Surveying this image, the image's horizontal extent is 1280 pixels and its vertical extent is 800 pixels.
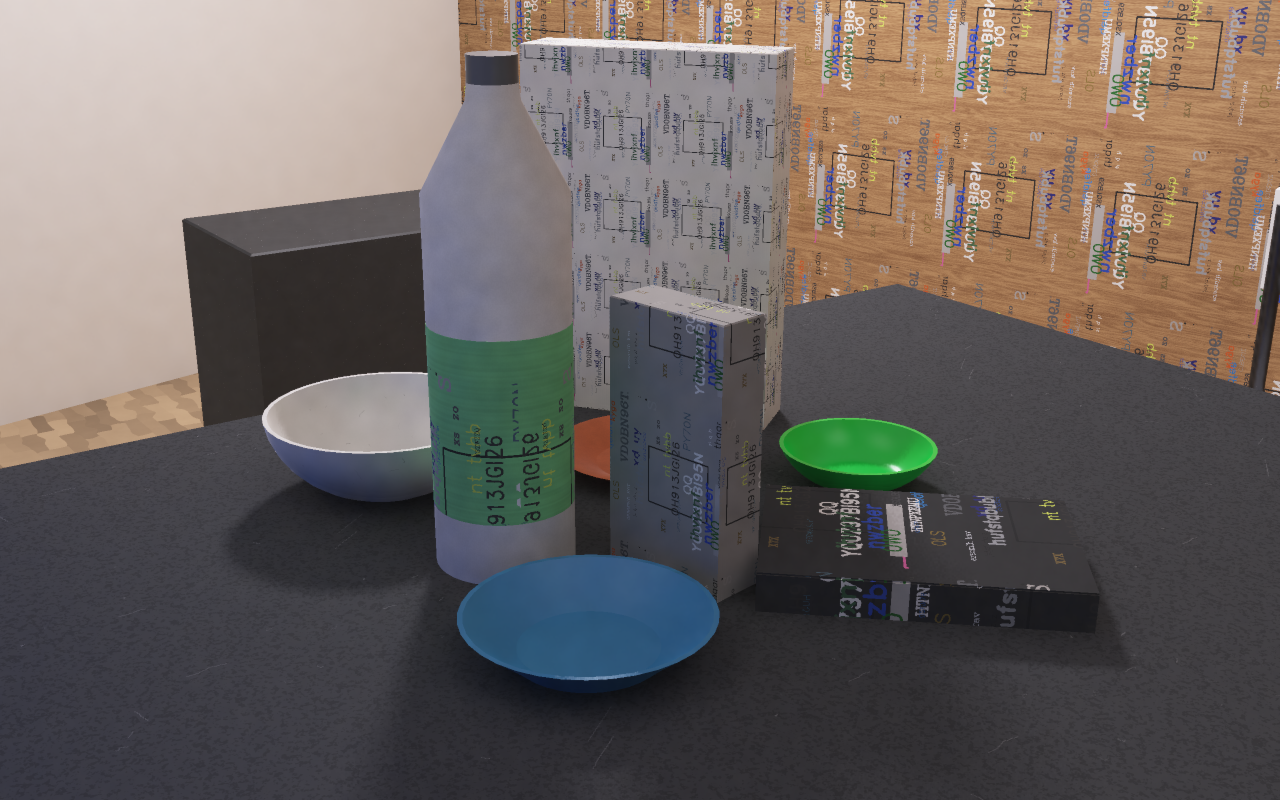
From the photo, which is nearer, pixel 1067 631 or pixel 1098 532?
pixel 1067 631

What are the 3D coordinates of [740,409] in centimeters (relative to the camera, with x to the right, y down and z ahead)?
(5.7, 0.5, 80.9)

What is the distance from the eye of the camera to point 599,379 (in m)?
1.144

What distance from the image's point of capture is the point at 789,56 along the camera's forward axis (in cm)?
104.8

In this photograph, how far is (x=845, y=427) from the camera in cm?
105.7

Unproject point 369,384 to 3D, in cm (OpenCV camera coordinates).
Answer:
(-20.4, -1.2, 106.5)

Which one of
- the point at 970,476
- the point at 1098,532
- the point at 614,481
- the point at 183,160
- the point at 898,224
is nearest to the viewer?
the point at 614,481

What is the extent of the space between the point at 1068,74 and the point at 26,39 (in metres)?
2.554

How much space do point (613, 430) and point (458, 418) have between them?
0.098 metres

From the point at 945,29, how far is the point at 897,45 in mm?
140

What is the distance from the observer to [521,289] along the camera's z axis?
800 mm

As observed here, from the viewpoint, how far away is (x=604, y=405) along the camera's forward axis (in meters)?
1.150

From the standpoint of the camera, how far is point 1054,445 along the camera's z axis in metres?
1.084

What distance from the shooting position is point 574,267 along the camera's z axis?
1.120 metres

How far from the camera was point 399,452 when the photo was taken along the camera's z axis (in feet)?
3.013

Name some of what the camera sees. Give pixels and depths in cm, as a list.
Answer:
- bottle (498, 333): 80.6 cm
- bowl (357, 427): 105.6 cm

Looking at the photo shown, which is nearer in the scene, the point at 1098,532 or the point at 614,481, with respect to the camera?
the point at 614,481

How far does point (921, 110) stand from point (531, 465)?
2.935 m
